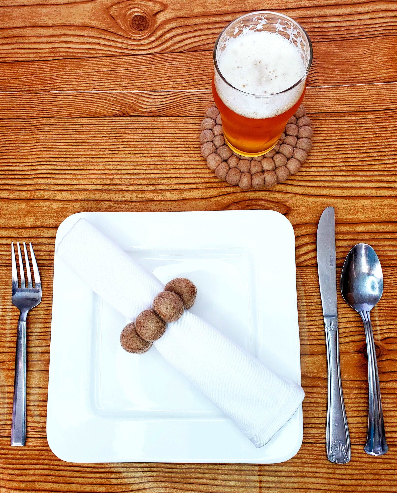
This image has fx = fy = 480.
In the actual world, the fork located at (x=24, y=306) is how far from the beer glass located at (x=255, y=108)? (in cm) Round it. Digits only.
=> 28
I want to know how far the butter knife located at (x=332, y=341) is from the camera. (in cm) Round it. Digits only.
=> 45
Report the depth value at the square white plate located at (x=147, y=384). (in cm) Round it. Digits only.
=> 44
